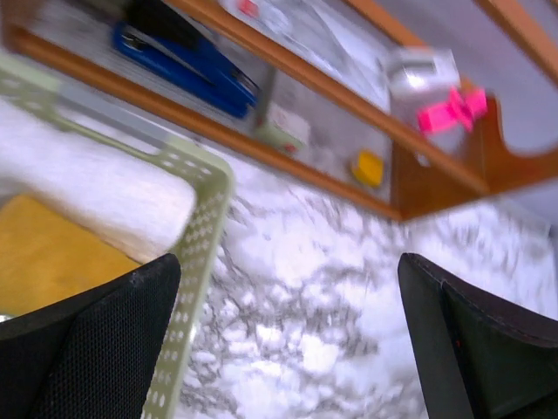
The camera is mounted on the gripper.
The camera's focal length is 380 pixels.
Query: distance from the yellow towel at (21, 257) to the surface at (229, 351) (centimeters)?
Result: 20.5 centimetres
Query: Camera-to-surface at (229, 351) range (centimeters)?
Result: 38.0 centimetres
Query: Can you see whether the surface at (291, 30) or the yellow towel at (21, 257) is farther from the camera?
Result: the surface at (291, 30)
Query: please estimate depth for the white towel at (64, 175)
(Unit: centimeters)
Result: 27.6 centimetres
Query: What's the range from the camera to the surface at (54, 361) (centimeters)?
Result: 7.7 centimetres
